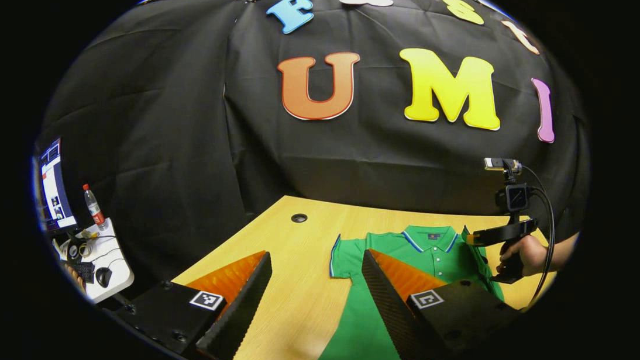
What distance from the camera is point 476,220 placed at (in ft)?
1.573

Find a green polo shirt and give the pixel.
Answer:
(357,327)

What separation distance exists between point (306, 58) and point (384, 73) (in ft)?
0.953

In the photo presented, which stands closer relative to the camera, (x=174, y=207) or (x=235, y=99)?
(x=174, y=207)

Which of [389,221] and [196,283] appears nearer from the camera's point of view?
[196,283]

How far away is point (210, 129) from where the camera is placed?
1.973 feet

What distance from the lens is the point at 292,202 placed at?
690mm

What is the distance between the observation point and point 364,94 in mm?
532

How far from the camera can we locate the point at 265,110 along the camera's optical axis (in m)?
0.633

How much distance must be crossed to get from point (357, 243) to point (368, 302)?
0.664 feet

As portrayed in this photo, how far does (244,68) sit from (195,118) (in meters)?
0.289

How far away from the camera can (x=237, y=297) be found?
0.249 feet

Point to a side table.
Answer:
(102,258)

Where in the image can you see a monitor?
(52, 184)

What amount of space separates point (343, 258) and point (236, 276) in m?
0.347

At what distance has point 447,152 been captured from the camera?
48.5 cm

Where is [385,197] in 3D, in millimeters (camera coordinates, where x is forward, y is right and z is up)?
(624, 228, -69)

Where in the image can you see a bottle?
(93, 204)

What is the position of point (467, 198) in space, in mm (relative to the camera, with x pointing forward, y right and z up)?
(508, 522, -74)

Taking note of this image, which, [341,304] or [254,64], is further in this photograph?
[254,64]

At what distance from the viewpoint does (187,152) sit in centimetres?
54.9
